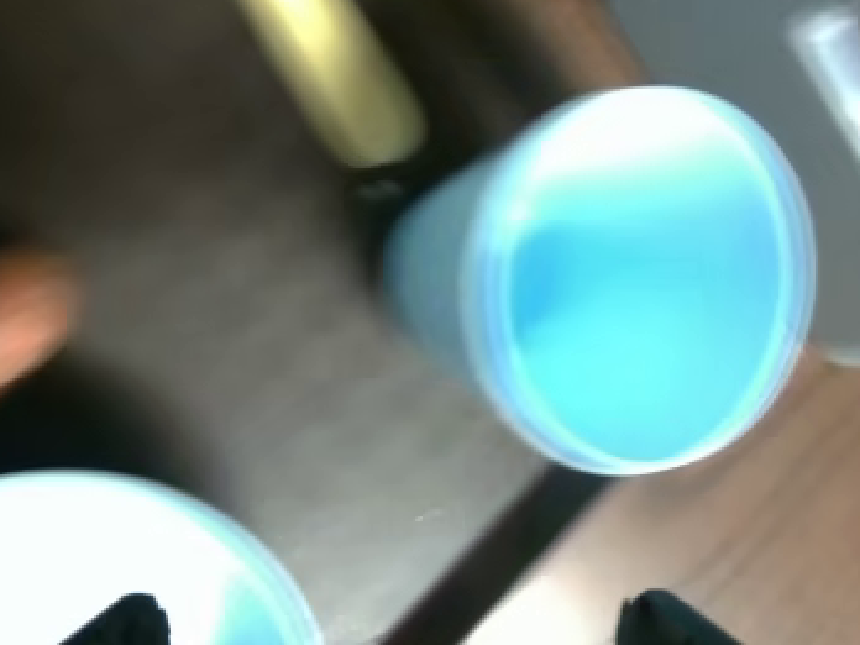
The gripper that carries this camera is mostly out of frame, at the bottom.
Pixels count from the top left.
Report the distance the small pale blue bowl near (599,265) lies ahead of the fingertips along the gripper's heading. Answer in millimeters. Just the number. 131
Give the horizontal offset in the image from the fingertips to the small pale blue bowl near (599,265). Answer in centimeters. right by 5.6
